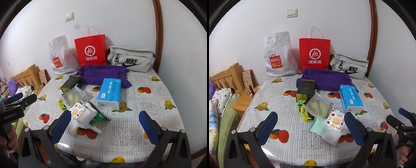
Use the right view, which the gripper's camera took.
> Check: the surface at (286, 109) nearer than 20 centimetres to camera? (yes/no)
no
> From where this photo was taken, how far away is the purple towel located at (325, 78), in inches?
The camera is 21.9 inches from the purple towel located at (325, 78).
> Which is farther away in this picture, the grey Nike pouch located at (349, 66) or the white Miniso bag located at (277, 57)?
The grey Nike pouch is more distant.
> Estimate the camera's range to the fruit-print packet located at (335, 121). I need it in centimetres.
It's roughly 24.4 centimetres from the lens.
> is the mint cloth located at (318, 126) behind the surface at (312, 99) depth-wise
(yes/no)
no
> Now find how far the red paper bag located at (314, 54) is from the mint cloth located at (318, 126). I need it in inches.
Best guess: 18.8 inches.
